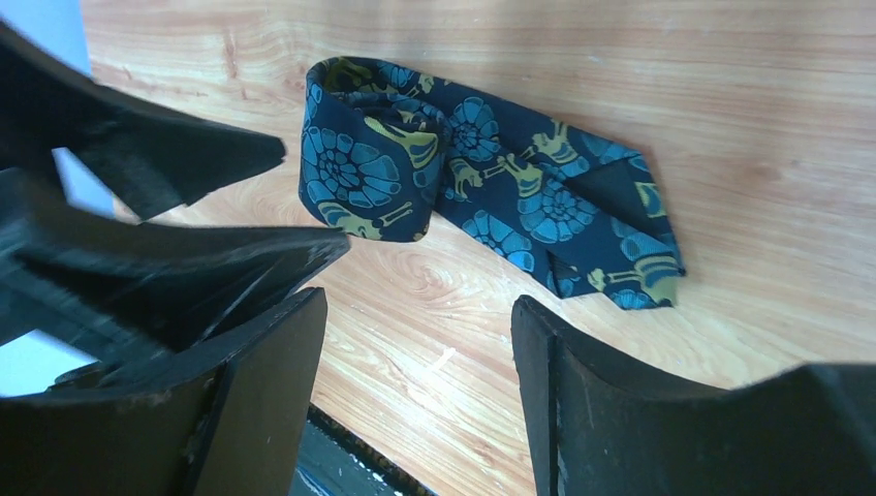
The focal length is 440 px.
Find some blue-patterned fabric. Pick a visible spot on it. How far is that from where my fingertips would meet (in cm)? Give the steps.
Where the fingertips would meet: at (415, 299), depth ≈ 14.9 cm
Blue-patterned fabric: at (420, 147), depth ≈ 20.4 cm
Ahead = object depth - fingertip depth = 20.4 - 14.9 = 5.5 cm
Right of the fingertips ≈ 0.0 cm
Down from the fingertips ≈ -6.3 cm
Distance = √(ahead² + right² + down²) = √(5.5² + 0.0² + (-6.3)²) = 8.4 cm
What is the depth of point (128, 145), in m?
0.18
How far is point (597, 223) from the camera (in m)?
0.19
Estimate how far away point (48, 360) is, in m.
0.66
